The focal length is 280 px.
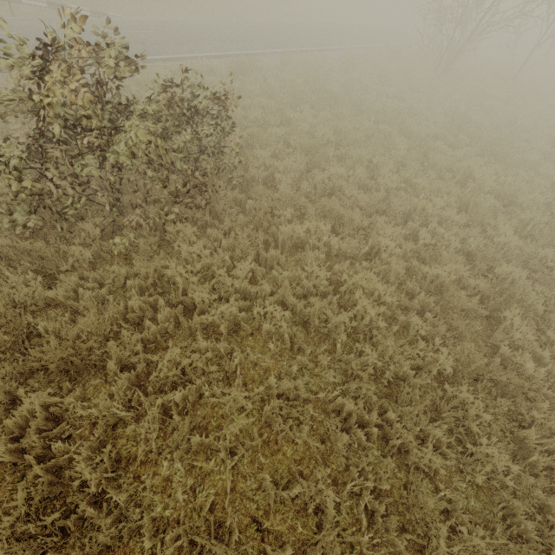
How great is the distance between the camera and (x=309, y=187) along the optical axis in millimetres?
6922

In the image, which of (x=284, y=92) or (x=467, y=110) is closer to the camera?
(x=284, y=92)

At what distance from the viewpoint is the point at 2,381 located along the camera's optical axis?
10.7 feet

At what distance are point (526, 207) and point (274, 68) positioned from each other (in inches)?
432

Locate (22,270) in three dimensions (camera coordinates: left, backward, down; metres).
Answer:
(3.86, -4.21, -0.10)

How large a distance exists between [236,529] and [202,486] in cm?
62

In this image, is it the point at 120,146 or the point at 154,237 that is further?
the point at 154,237

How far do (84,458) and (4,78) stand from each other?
1203 cm

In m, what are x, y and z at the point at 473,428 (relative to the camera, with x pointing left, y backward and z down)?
(-2.40, -3.41, 1.86)

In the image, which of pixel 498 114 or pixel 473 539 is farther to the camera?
pixel 498 114

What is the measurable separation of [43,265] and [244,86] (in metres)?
9.03

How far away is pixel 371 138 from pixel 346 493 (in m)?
9.71

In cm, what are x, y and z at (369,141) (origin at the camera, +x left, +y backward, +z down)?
(-290, -870, -426)

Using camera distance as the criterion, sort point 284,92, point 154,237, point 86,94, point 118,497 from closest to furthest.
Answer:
point 118,497, point 86,94, point 154,237, point 284,92

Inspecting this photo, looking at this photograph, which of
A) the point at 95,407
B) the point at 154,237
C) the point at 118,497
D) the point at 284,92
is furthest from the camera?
the point at 284,92

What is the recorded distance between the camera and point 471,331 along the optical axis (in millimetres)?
4832

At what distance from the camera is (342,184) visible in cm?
666

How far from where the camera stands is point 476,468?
3273mm

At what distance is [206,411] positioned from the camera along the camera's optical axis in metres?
3.56

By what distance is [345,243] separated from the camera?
566cm

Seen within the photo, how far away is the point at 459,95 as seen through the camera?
13.2m

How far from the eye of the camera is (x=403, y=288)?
5.37 metres

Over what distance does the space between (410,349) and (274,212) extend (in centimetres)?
367
